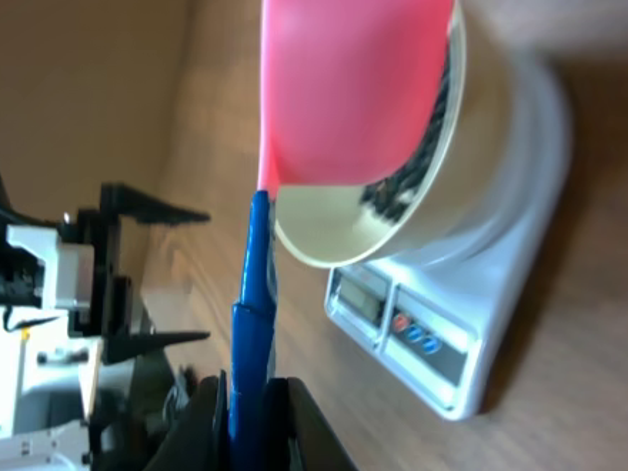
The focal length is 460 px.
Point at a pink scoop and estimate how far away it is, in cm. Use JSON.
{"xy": [354, 37], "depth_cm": 10.6}
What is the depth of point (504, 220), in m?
0.239
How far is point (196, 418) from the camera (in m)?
0.073
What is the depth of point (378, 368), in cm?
35.6
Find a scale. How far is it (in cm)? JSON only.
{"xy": [421, 303], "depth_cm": 29.2}
